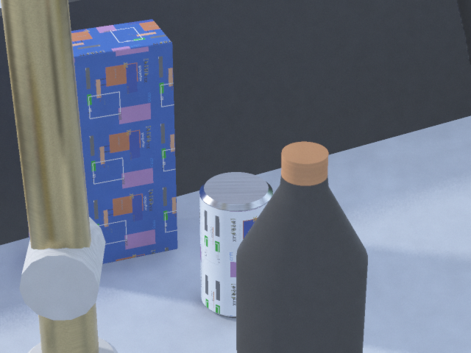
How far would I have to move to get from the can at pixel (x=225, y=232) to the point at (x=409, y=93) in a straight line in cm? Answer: ~56.0 centimeters.
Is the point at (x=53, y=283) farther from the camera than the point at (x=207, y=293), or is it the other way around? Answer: The point at (x=207, y=293).
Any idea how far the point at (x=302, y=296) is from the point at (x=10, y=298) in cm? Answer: ~47.6 centimeters.
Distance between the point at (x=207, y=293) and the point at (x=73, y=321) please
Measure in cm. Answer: ~18.7 centimeters.
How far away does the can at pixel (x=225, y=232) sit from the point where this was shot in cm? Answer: ~117.0 centimeters.
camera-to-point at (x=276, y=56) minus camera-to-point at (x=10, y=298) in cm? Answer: ~28.2 centimeters.
